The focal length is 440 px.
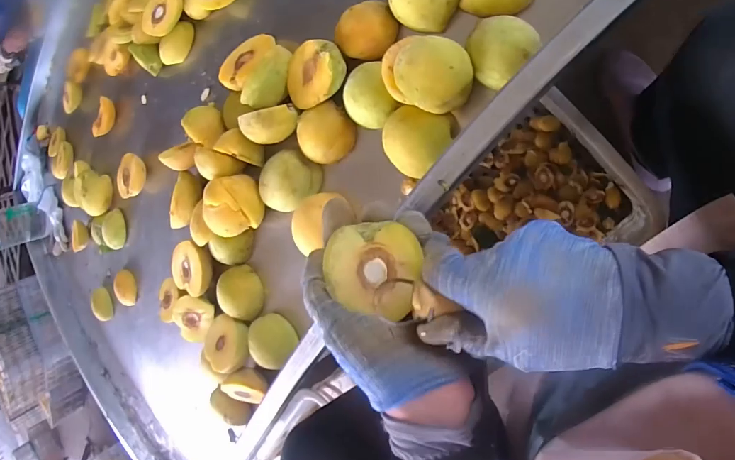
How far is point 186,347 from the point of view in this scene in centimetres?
61.0

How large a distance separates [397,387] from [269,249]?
0.940 ft

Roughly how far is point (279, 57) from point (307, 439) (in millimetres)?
395

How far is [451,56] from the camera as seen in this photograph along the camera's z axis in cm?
30.7

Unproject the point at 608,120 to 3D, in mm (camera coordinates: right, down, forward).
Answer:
(365, -191, 602)

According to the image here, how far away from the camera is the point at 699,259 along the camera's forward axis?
0.20 metres

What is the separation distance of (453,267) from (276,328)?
0.29 metres

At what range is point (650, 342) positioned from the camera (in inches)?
7.76

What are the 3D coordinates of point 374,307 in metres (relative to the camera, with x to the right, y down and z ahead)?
(0.004, 0.050, 0.282)

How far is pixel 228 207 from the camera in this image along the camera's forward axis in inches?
16.95

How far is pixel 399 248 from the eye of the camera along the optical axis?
278 mm

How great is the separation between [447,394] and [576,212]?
487 millimetres

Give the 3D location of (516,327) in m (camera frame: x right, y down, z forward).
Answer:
(0.078, 0.051, 0.217)

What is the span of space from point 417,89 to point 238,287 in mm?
305

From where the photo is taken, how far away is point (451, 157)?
0.31 meters

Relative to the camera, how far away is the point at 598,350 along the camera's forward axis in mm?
206

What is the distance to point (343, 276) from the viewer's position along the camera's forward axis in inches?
11.13
